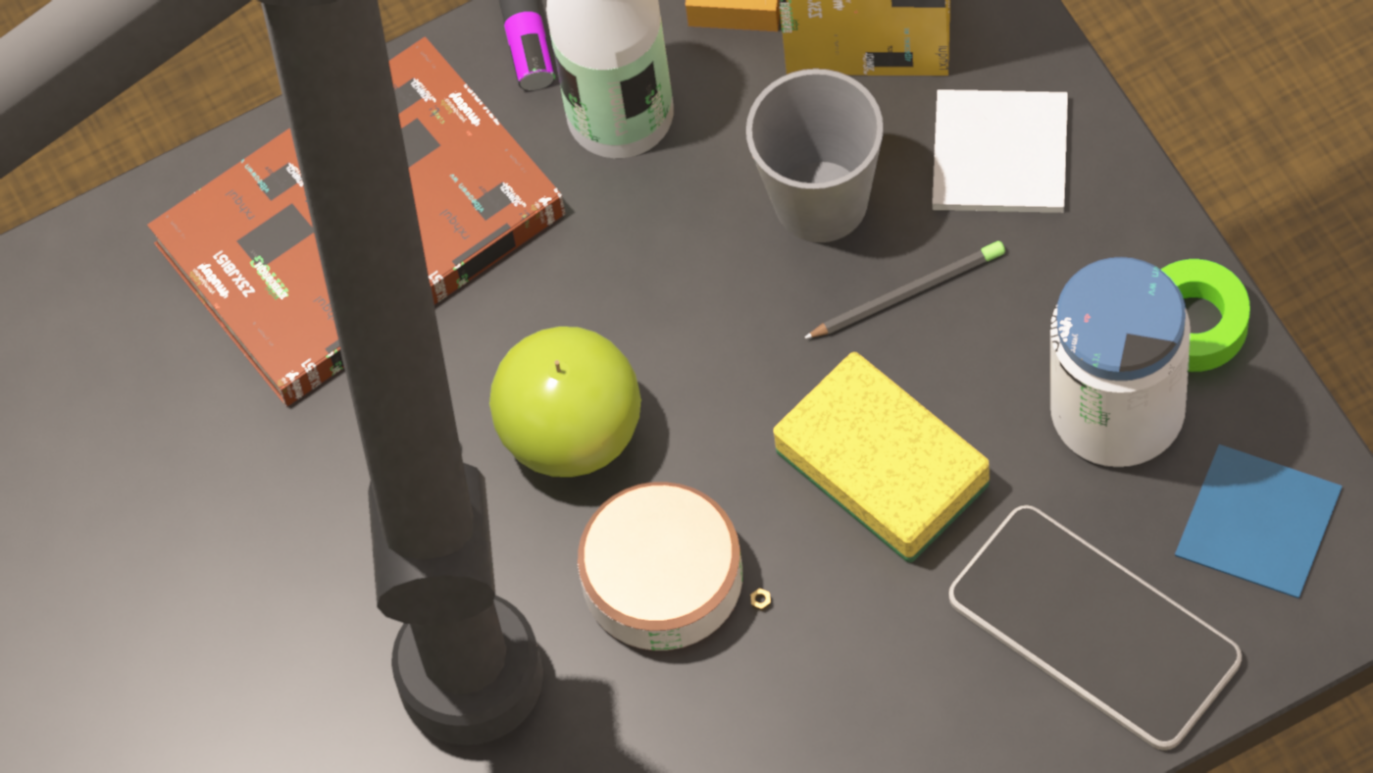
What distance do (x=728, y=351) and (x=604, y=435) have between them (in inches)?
4.33

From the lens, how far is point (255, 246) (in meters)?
2.527

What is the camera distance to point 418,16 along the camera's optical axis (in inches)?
141.63

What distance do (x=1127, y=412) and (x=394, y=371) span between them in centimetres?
49.2

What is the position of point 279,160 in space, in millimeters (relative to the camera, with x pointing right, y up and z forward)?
(-224, 125, 2550)

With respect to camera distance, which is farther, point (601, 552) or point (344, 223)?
point (601, 552)

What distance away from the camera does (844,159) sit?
2.537m

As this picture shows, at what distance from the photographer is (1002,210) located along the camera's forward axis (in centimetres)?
252.9

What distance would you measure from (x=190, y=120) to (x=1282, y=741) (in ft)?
3.184

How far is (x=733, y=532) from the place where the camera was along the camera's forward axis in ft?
7.940

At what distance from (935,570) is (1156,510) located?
12.2 centimetres

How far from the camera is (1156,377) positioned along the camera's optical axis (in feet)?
7.778

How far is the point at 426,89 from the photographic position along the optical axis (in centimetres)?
256.3

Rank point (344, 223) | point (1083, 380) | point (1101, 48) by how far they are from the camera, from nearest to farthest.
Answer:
point (344, 223) → point (1083, 380) → point (1101, 48)

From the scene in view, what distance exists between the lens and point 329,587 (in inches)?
96.77

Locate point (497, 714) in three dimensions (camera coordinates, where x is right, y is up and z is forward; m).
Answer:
(-0.097, -0.169, 2.385)

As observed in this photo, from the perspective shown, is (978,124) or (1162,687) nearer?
(1162,687)
